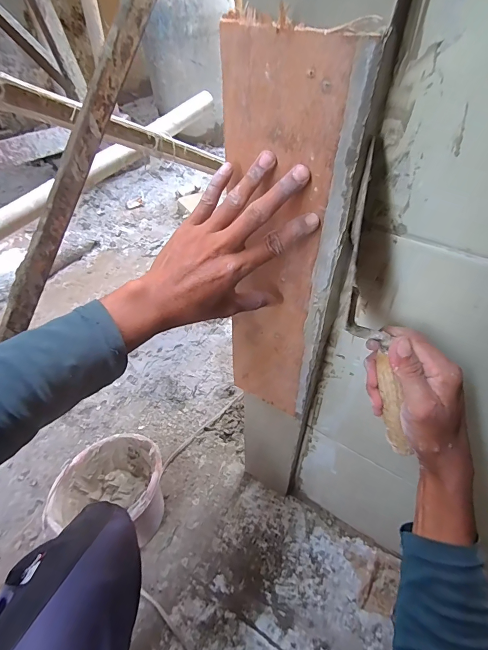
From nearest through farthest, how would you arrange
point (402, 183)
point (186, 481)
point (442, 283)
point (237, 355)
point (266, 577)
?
point (402, 183) → point (442, 283) → point (237, 355) → point (266, 577) → point (186, 481)

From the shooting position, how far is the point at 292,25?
9.57 inches

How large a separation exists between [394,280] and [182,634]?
73.2 centimetres

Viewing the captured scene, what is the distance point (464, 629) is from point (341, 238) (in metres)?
0.34

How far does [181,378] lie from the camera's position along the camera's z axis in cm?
114.8

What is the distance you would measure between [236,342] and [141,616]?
1.913 ft

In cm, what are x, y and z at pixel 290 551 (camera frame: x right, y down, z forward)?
(9.7, 46.9, 75.8)

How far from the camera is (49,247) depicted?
43.6 centimetres

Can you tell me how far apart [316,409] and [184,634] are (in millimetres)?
492

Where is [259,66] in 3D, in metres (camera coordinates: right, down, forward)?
(0.012, -0.199, 0.270)

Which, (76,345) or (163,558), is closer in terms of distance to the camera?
(76,345)

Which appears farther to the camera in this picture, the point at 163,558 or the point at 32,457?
the point at 32,457

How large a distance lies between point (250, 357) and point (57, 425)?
77.6 cm

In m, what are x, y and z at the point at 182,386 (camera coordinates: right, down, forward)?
(-0.191, 0.192, 1.127)

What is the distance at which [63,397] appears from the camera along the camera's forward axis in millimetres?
308

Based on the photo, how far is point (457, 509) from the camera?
315mm

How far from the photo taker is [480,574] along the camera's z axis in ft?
1.02

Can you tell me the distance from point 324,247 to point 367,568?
692 mm

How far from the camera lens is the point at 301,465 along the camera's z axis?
740 millimetres

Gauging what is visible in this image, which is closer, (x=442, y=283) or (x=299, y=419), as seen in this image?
(x=442, y=283)

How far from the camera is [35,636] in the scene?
1.321ft

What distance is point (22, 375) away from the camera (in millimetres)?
279

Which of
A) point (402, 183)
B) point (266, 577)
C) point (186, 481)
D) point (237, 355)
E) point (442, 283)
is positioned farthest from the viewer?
point (186, 481)
